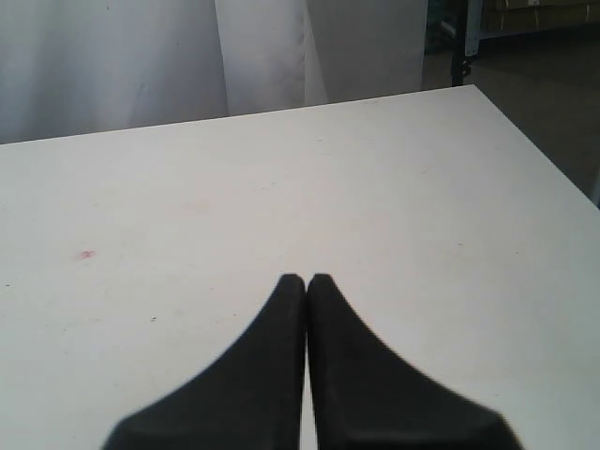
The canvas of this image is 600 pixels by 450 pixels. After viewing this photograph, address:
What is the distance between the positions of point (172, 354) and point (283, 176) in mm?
244

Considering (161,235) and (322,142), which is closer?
(161,235)

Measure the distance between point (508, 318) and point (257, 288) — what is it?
18.8 centimetres

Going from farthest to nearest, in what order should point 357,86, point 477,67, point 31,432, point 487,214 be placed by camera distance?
point 477,67 → point 357,86 → point 487,214 → point 31,432

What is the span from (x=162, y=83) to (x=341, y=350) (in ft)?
2.53

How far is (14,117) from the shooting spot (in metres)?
0.79

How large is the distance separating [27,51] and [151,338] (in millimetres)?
616

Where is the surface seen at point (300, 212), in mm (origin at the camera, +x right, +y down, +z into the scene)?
(2, 6, 459)

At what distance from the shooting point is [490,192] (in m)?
0.45

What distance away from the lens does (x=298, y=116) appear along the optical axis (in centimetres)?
65.2

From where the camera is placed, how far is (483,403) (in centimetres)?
27.6

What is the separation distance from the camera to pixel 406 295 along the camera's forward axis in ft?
1.15

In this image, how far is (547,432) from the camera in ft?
0.84

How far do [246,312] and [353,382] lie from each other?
0.30 metres

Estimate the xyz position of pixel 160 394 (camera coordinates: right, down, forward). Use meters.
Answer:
(-0.091, 0.124, 0.306)

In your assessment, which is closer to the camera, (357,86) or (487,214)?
(487,214)

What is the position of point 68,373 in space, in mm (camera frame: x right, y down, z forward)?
(-162, 118, 329)

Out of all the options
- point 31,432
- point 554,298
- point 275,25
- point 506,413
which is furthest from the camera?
point 275,25

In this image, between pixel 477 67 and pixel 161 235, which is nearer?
pixel 161 235

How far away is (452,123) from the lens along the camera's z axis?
57.8 centimetres

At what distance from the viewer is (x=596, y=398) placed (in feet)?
0.88

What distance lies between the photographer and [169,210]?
0.49 meters

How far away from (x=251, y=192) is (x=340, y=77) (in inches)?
14.98
